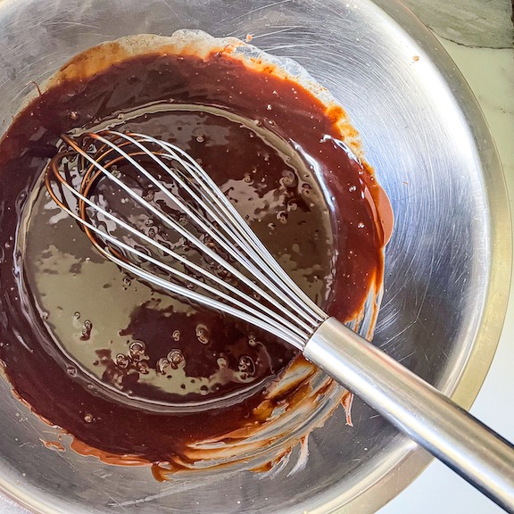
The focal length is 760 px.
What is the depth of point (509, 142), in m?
0.339
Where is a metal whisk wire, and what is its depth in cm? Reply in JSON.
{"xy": [205, 219], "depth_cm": 34.4}
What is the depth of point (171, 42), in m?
0.329
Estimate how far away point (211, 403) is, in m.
0.343
